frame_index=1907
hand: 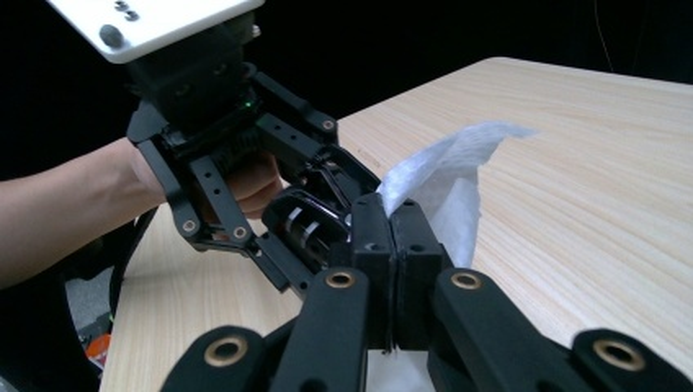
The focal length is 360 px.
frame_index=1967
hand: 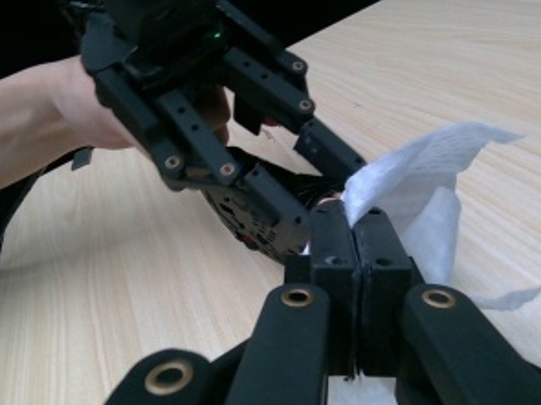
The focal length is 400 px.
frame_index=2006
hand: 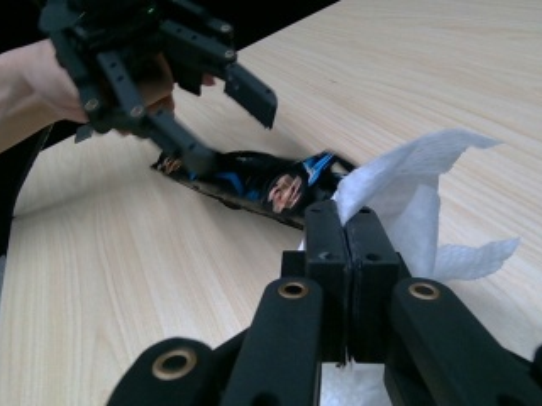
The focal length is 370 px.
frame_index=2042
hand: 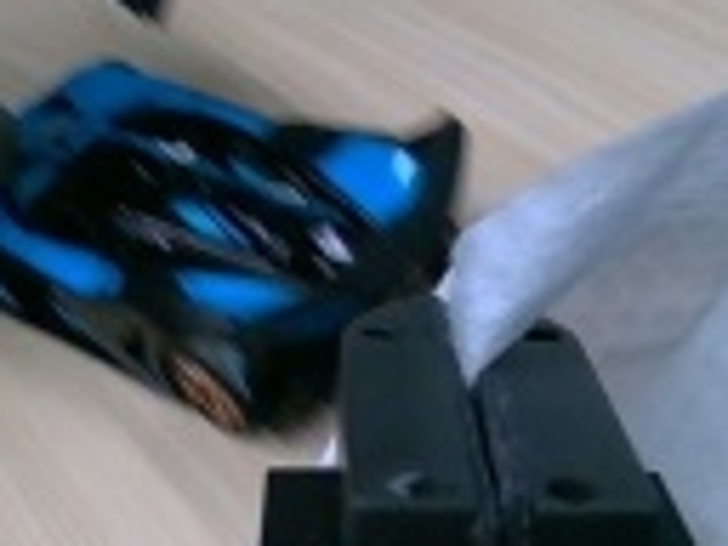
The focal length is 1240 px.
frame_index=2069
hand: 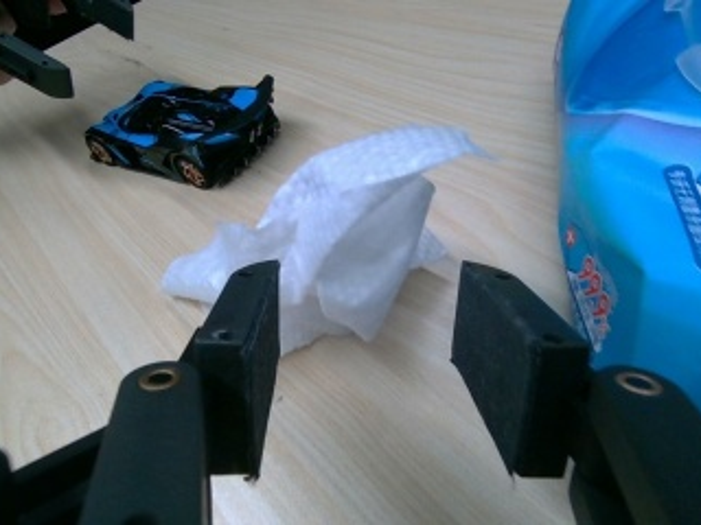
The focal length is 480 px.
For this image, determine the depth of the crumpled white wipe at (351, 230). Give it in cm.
13.7 centimeters

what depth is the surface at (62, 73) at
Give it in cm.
25.5 centimeters

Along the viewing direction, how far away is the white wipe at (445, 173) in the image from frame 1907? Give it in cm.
12.2 centimeters

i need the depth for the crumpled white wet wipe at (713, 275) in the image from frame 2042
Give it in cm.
13.4 centimeters

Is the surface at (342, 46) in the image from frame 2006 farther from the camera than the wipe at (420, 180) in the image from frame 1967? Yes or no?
Yes

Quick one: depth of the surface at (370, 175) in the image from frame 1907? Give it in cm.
17.5 centimeters

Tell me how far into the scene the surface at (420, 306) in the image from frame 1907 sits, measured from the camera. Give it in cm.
7.8 centimeters

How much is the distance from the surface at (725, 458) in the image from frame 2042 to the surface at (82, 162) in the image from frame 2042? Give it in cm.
17.1 centimeters

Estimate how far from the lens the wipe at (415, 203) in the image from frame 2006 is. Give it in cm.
13.4 centimeters

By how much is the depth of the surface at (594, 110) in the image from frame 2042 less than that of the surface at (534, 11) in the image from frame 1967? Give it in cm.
8.8 centimeters

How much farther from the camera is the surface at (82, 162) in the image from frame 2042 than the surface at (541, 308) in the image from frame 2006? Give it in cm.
11.3 centimeters

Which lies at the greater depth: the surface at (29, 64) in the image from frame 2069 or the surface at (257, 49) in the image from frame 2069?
The surface at (257, 49) in the image from frame 2069

